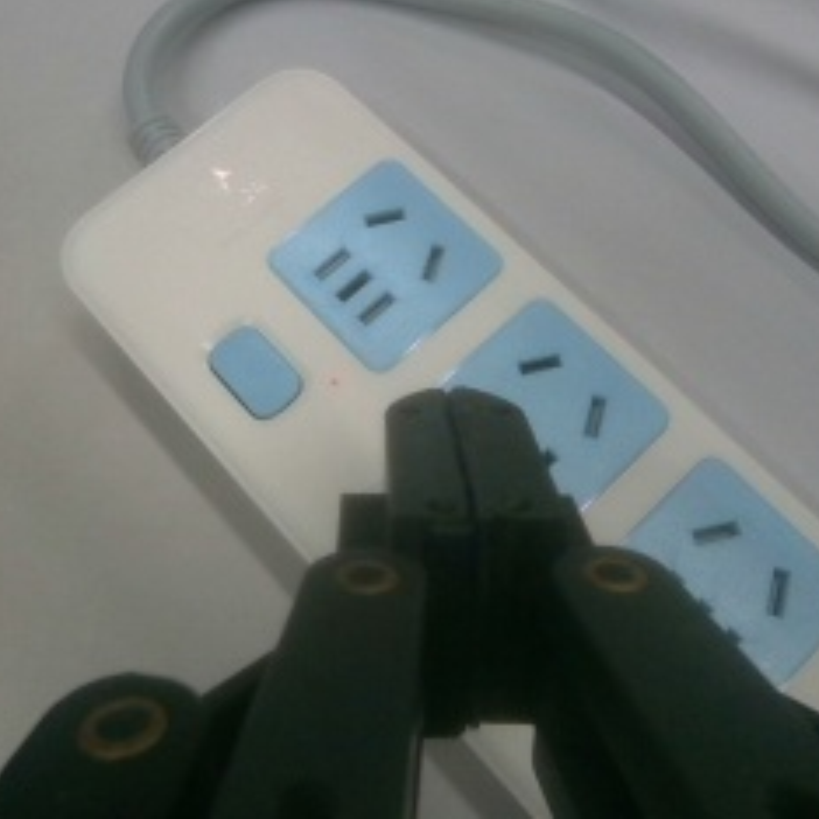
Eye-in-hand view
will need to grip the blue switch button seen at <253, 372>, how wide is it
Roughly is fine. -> About 1 cm.
